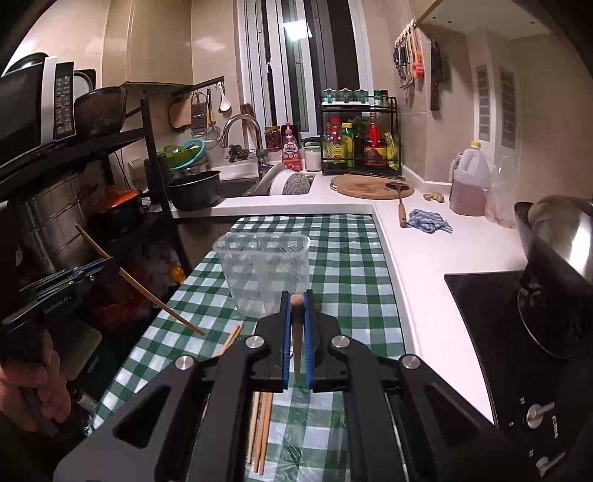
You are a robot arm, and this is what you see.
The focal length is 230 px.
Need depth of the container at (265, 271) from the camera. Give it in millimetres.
352 mm
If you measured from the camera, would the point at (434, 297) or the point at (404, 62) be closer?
the point at (434, 297)
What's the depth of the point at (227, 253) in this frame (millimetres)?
347 mm
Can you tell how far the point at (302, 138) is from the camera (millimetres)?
1268 mm
